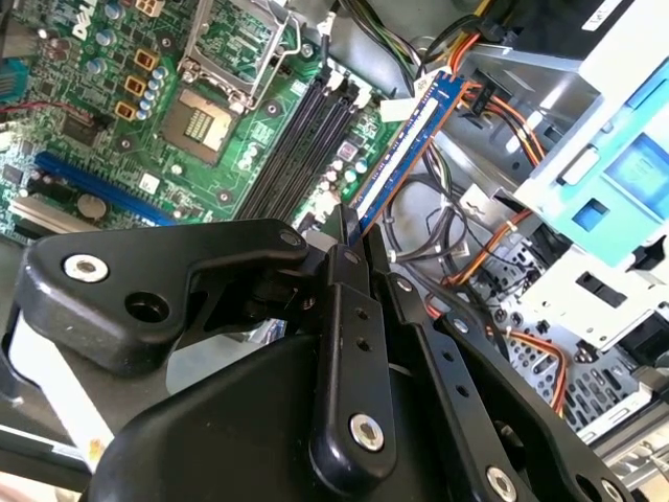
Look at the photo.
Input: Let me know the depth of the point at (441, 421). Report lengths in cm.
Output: Around 7.5 centimetres.
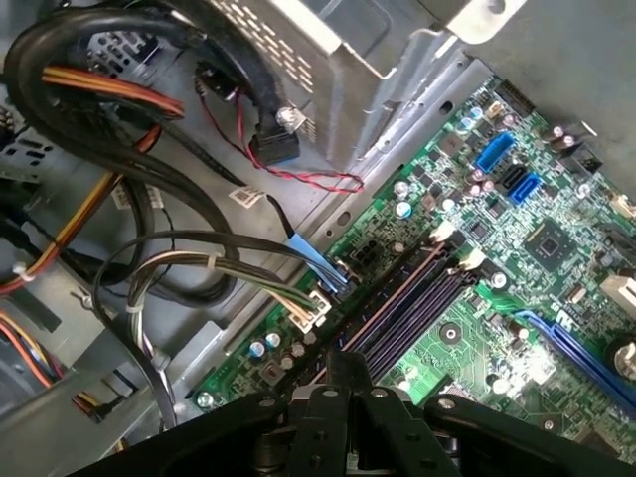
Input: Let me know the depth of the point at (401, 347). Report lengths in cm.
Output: Around 20.9 centimetres.
